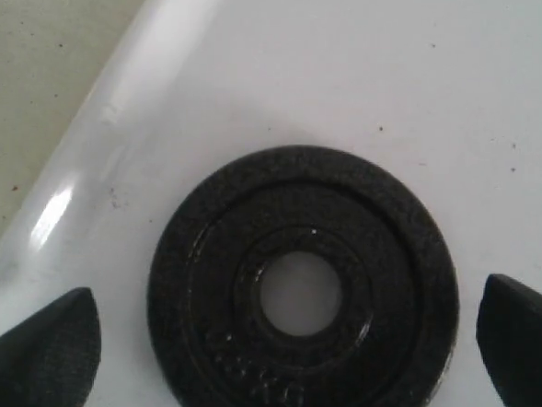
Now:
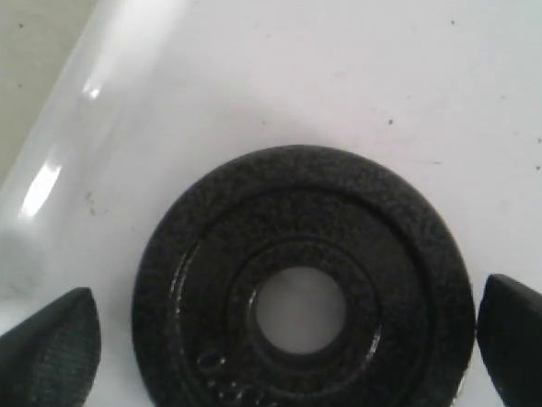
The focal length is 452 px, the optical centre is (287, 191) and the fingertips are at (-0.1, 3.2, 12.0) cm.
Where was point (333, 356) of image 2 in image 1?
[330, 333]
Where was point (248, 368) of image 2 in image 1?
[253, 343]
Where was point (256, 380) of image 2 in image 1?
[259, 356]
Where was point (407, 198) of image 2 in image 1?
[395, 190]
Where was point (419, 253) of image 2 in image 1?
[406, 239]
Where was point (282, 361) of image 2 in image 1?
[283, 338]
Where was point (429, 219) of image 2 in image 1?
[414, 209]
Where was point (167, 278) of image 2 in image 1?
[180, 259]
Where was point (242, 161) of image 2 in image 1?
[250, 157]
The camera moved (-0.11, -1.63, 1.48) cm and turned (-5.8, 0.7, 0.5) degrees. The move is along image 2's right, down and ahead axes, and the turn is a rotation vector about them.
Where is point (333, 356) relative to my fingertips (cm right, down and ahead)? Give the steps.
Match in image 1: (330, 333)
Lens distortion: small
Without the rotation = (330, 333) rotated by (5.8, -0.7, -0.5) degrees = (324, 284)
Shift in y = 284 − 356 = -72 px
Pixels from centre = 284 − 191 = 93 px
Depth = (focal length × move down − pixels from centre × move ahead) / shift = (452 × (-1.63) − 93 × 1.48) / (-72) = (-736.76 − 137.64) / (-72) = -874.4 / (-72) = 12.1 cm
Right of the camera = (x − centre x) × depth / focal length = (333 − 287) × 12.1 / 452 = 1.2 cm
Down from the camera = (y − centre y) × depth / focal length = (356 − 191) × 12.1 / 452 = 4.4 cm
From the fingertips = (right, down, depth) − fingertips = (1.2, 4.4, 12.1) − (-0.1, 3.2, 12.0) = (1.3, 1.2, 0.1) cm
Between the fingers? maybe
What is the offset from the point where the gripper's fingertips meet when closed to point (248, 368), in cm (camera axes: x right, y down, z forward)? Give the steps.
Match in image 1: (253, 343)
Lens distortion: small
Without the rotation = (253, 343) rotated by (5.8, -0.7, -0.5) degrees = (250, 294)
Shift in y = 294 − 368 = -74 px
Pixels from centre = 294 − 191 = 103 px
Depth = (focal length × move down − pixels from centre × move ahead) / shift = (452 × (-1.63) − 103 × 1.48) / (-74) = (-736.76 − 152.44) / (-74) = -889.2 / (-74) = 12.0 cm
Right of the camera = (x − centre x) × depth / focal length = (248 − 287) × 12.0 / 452 = -1.0 cm
Down from the camera = (y − centre y) × depth / focal length = (368 − 191) × 12.0 / 452 = 4.7 cm
From the fingertips = (right, down, depth) − fingertips = (-1.0, 4.7, 12.0) − (-0.1, 3.2, 12.0) = (-0.9, 1.5, 0.0) cm
Between the fingers? maybe
